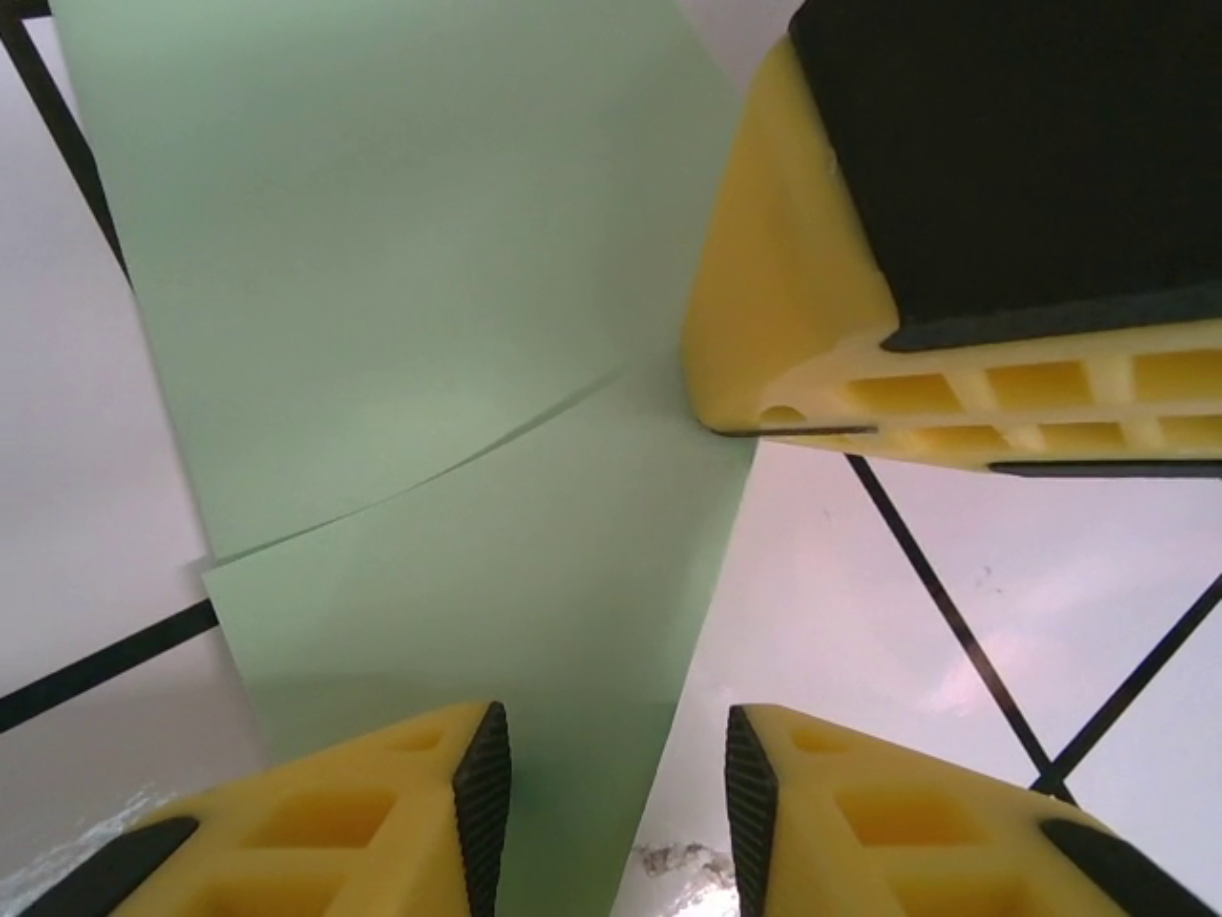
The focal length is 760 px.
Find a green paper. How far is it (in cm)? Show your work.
Pixel: (537, 581)
Edge pixels: (451, 472), (629, 842)
Apparent span = √((629 − 451)² + (842 − 472)²) = 411 px
Actual span ≈ 6.3 cm
Depth = focal length × actual span ÷ apparent span = 760 × 6.3 ÷ 411 = 11.6 cm
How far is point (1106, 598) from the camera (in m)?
0.162
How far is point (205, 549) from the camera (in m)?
0.106
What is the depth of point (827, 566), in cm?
14.0
